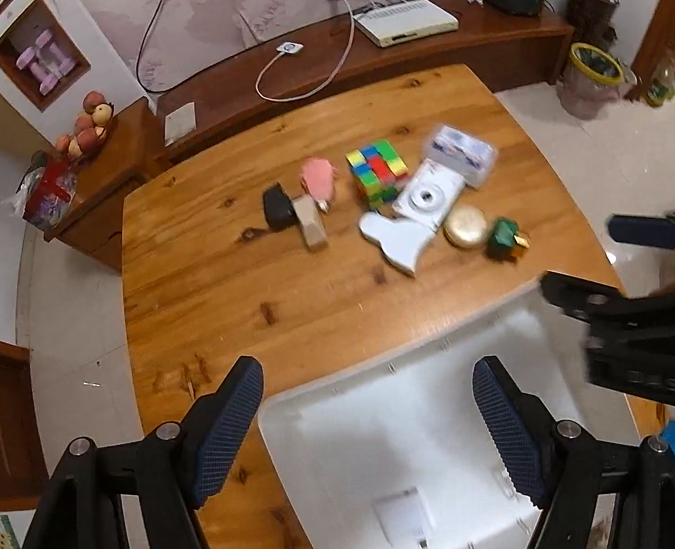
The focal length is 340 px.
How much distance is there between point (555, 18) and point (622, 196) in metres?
0.817

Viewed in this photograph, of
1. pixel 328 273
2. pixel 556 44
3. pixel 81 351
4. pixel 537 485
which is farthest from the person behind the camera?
pixel 81 351

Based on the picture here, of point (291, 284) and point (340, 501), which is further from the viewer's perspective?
point (291, 284)

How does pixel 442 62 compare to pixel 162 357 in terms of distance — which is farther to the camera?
pixel 442 62

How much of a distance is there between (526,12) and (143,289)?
5.025 ft

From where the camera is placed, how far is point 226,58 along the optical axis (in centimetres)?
107.1

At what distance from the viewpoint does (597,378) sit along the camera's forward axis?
91 millimetres

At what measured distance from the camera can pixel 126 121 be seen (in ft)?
2.964

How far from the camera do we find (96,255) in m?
1.040

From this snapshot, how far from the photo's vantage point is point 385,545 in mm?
268

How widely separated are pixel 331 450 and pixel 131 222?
1.498 feet

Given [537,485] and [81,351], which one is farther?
[81,351]

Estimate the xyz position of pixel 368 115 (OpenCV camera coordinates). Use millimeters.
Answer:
(42, -233, 457)

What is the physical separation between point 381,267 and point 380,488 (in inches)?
9.45

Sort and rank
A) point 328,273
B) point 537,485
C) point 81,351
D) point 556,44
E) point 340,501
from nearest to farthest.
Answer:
point 537,485
point 340,501
point 328,273
point 556,44
point 81,351

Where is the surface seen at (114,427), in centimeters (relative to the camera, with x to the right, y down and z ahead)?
(-90.2, 60.1, 103.6)

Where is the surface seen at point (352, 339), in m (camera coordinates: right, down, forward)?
(0.016, 0.069, 0.354)

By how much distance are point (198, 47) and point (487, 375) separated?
4.498 ft

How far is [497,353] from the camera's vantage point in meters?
0.316

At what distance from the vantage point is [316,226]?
36.5cm

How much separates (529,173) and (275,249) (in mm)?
343

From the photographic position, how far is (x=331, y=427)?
325mm

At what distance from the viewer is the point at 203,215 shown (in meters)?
0.450
